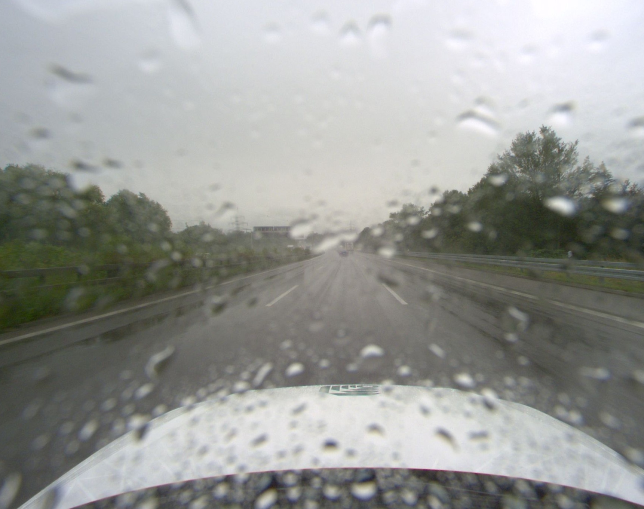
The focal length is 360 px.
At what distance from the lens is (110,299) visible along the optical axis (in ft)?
37.1

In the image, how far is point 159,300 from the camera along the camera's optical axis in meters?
12.2

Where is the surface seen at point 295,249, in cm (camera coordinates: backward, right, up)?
(-5859, -403, 91)

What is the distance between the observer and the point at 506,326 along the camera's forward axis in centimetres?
672

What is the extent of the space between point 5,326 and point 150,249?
668cm

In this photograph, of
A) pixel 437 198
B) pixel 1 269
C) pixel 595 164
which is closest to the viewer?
pixel 1 269

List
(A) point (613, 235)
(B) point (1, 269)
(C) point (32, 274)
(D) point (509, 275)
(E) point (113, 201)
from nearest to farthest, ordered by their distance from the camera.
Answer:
1. (B) point (1, 269)
2. (C) point (32, 274)
3. (D) point (509, 275)
4. (A) point (613, 235)
5. (E) point (113, 201)

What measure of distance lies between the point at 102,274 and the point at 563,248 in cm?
3430

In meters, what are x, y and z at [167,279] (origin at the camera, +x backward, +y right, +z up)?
(-14.76, -6.02, -0.98)

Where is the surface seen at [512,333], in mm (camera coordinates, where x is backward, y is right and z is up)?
(-6041, 3291, -1328)

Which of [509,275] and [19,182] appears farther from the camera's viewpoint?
[19,182]

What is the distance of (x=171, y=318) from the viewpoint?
16.5 meters

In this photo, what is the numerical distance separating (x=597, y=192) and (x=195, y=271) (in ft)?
114

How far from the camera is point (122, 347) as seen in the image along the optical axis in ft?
41.2

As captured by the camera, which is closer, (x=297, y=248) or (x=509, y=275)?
(x=509, y=275)

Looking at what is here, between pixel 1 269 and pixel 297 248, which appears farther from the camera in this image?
pixel 297 248

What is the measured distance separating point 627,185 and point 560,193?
888 cm

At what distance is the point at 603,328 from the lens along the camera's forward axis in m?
6.22

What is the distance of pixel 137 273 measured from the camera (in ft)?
45.2

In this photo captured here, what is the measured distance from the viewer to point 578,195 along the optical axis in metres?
30.5

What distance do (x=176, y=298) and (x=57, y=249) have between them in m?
4.06

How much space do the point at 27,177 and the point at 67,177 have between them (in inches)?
238

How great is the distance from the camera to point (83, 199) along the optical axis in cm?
5278
